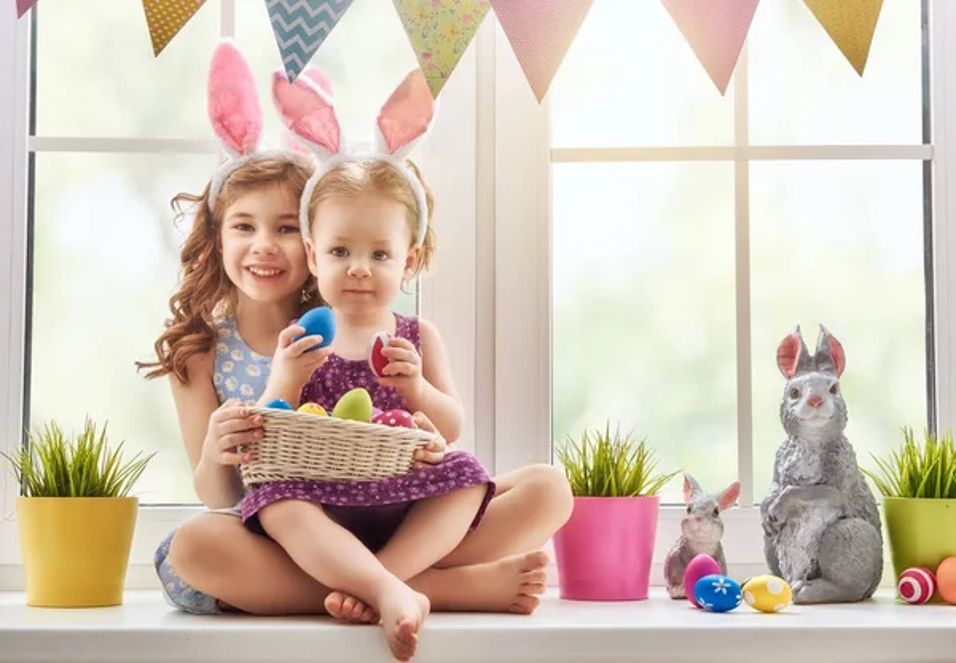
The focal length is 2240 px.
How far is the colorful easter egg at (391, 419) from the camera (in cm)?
263.3
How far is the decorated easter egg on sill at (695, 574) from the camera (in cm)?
269.9
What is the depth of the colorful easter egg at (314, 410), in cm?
258.9
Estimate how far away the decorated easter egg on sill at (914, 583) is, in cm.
271.0
